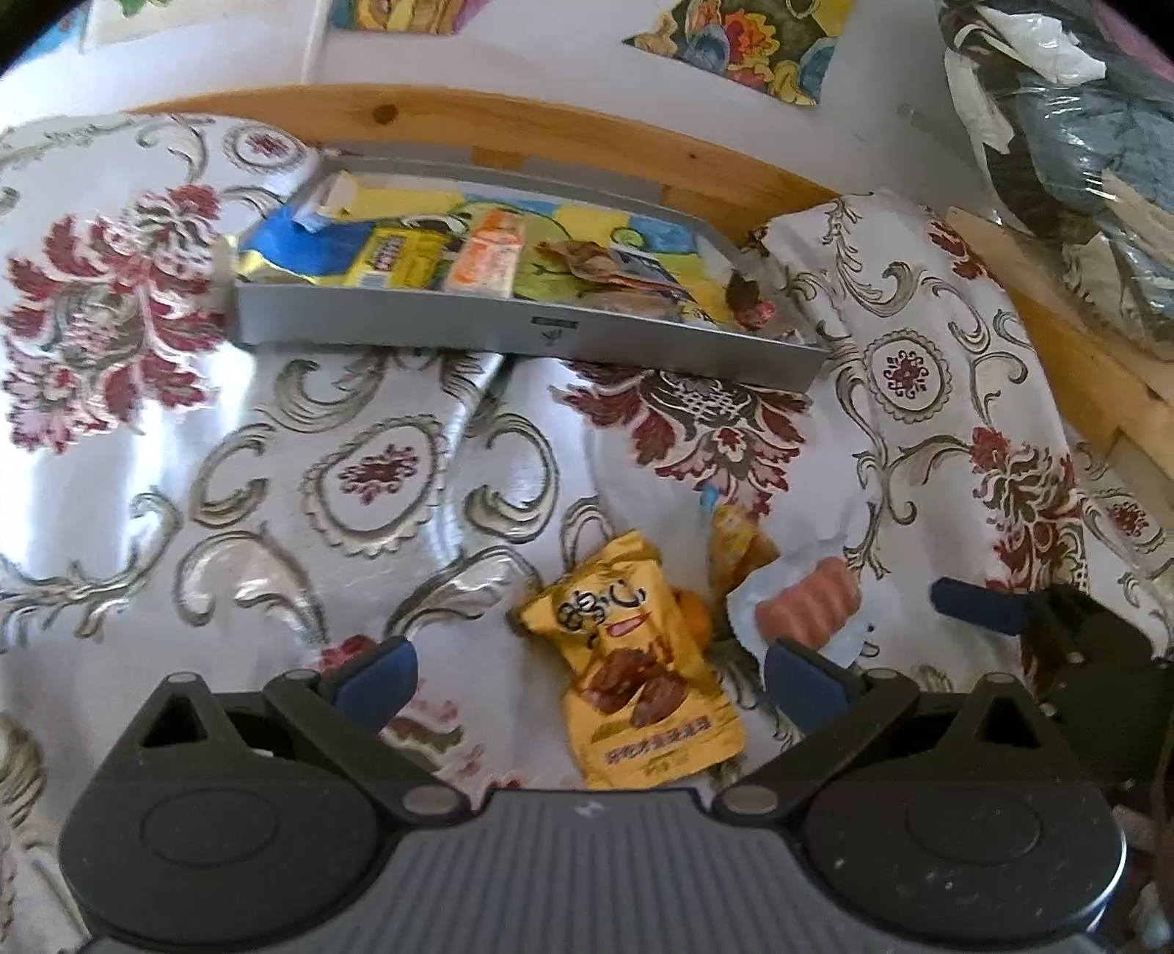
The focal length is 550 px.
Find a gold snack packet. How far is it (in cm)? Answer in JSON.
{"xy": [650, 717], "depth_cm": 19.6}
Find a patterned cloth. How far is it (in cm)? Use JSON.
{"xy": [238, 518], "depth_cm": 19.2}
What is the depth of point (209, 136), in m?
0.236
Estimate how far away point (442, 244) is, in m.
0.329
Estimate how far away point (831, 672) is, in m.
0.104
